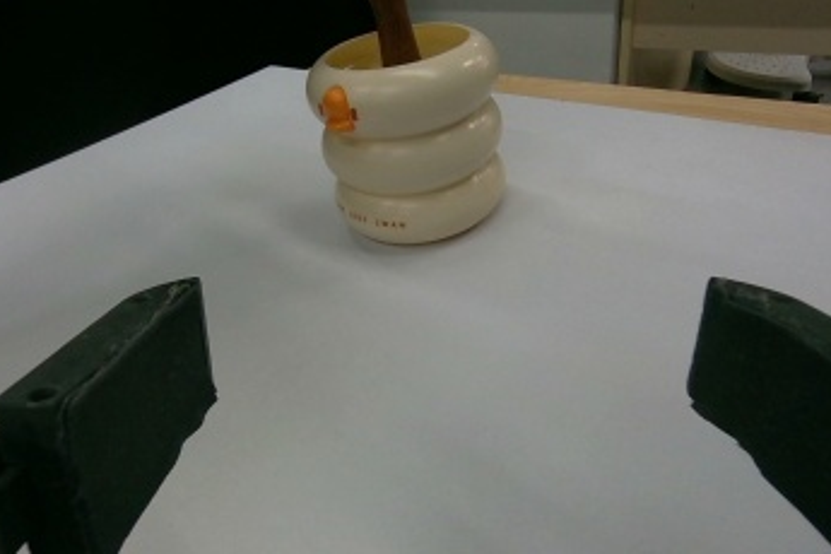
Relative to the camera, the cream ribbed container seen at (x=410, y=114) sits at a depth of 25 centimeters.
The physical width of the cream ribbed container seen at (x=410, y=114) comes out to 10 centimeters.
